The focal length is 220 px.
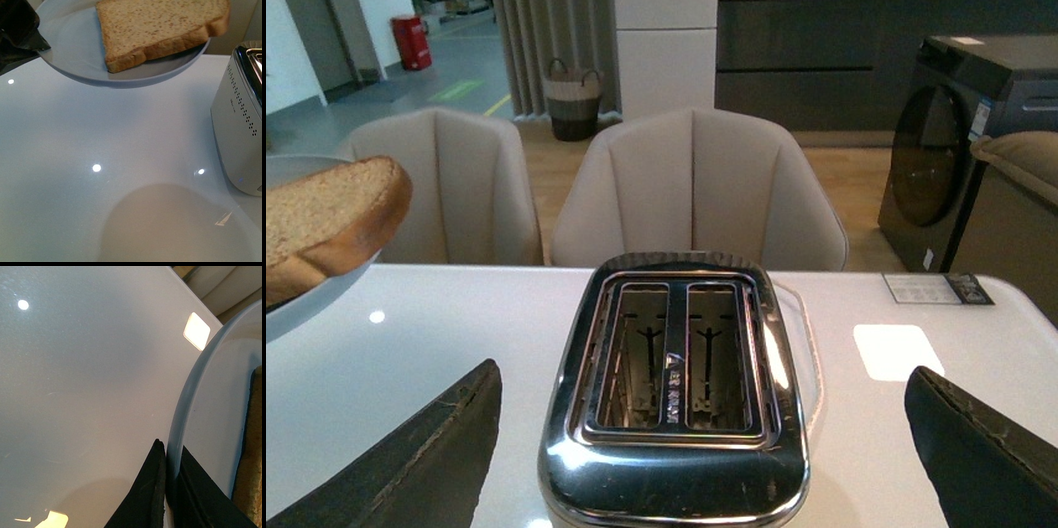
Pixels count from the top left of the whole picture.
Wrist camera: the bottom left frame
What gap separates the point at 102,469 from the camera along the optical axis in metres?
0.364

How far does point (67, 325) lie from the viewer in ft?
1.217

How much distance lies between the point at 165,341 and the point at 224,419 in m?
0.369

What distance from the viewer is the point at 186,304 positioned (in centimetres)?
51.8

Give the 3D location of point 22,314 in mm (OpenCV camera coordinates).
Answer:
(-162, -124, 339)

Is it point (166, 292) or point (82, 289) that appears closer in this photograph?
point (82, 289)

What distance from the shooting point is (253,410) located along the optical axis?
0.135m

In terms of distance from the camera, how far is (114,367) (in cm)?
40.3

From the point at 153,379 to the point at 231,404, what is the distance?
0.313 m

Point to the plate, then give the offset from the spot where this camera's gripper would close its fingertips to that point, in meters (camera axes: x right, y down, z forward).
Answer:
(213,397), offset (0.030, -0.022, 0.020)

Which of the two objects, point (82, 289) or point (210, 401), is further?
point (82, 289)

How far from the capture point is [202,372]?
8.5 centimetres

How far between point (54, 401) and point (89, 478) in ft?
0.440

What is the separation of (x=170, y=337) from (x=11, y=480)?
0.391 metres

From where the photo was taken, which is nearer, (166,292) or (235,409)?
(235,409)

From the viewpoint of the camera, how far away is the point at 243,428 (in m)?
0.135

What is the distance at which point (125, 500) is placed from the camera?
66 mm

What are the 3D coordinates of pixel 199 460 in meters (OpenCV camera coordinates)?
(0.037, 0.034, 0.116)
